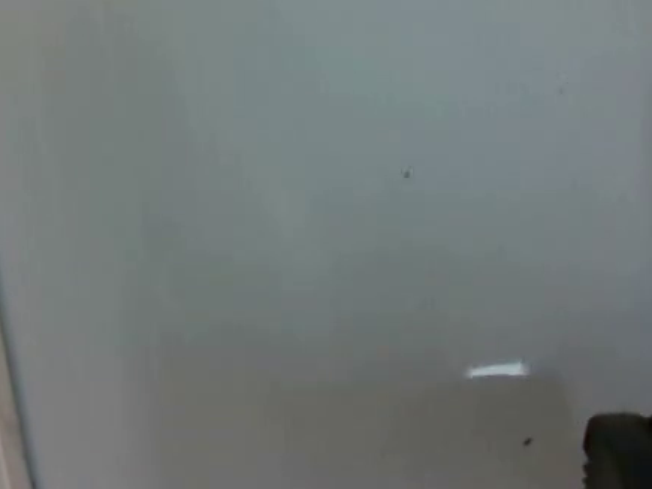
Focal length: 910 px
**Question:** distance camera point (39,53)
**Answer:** about 0.14 m

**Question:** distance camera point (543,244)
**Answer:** about 0.15 m

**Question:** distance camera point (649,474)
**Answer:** about 0.10 m

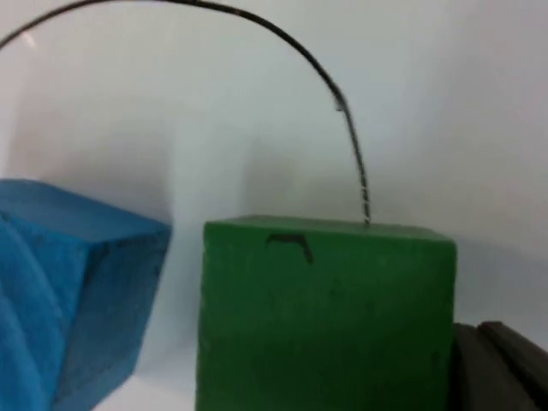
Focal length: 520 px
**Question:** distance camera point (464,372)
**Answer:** about 0.09 m

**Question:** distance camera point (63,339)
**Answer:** about 0.11 m

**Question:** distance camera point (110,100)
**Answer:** about 0.17 m

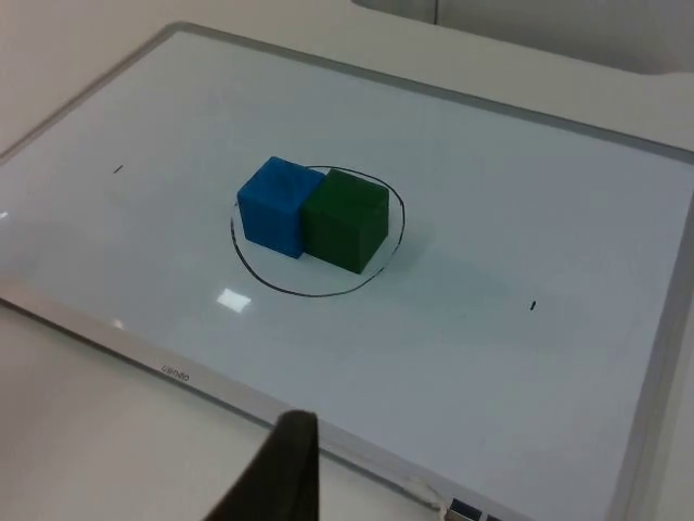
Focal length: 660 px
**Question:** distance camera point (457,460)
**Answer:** about 0.40 m

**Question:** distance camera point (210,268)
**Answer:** about 0.51 m

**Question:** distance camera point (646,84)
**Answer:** about 0.66 m

